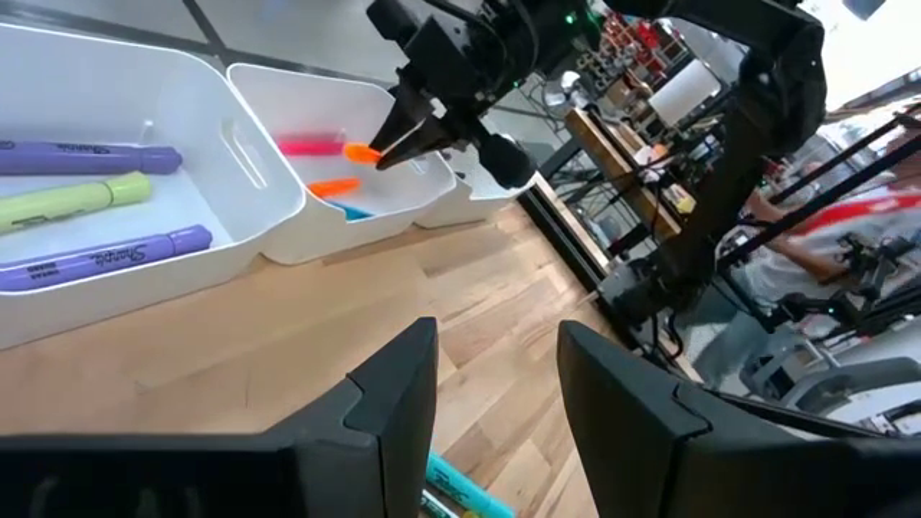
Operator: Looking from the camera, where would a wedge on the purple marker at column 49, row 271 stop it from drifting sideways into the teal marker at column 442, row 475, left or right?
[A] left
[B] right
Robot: [B] right
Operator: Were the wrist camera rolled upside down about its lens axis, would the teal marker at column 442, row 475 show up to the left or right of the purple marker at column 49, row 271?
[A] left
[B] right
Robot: [A] left
